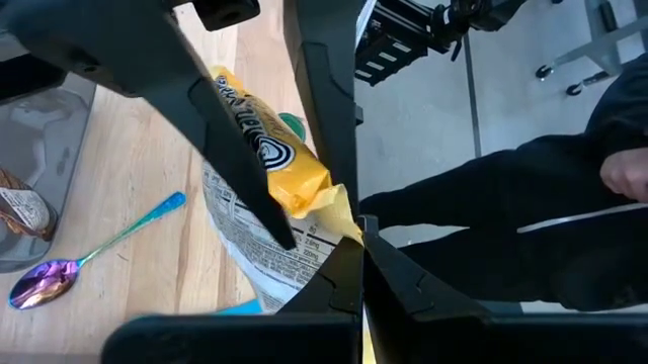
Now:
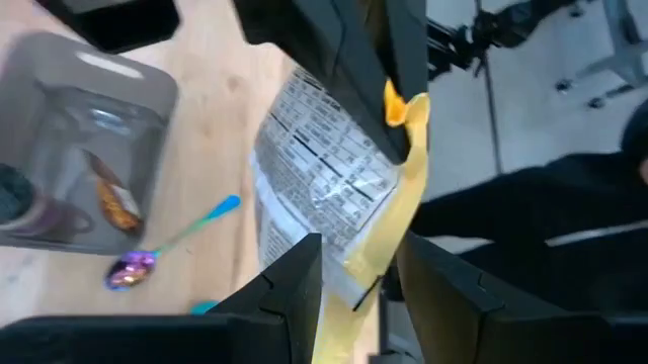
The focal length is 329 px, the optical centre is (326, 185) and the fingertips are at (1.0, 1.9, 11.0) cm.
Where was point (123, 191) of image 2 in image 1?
[19, 194]
